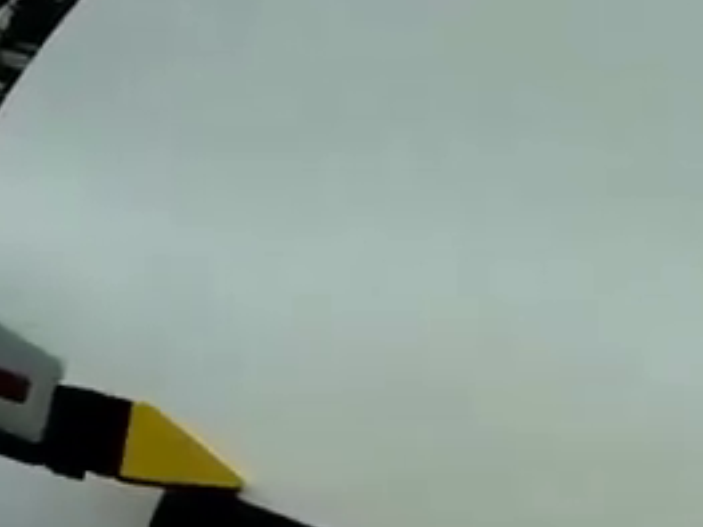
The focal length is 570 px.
1. Is point [584, 175] or point [199, 28] the nearer one?
A) point [584, 175] B) point [199, 28]
A
2. Is point [316, 314] or point [420, 477] the nearer one?
A) point [316, 314] B) point [420, 477]
B
3. Is point [322, 97] or point [503, 260] the nearer one?
A) point [322, 97] B) point [503, 260]
B
4. Report the point-to-point distance between point [503, 260] and point [322, 97].
A) 12.6 centimeters B) 21.0 centimeters
A
5. What's the depth to point [388, 260]?
A) 18.4 centimeters B) 40.5 centimeters
A
6. how far is it point [199, 28] to point [388, 260]
A) 27.7 centimeters B) 40.0 centimeters
A
7. Give me the direct distance from point [584, 175] to point [316, 314].
A) 18.4 centimeters B) 9.7 centimeters C) 34.7 centimeters D) 65.7 centimeters
B
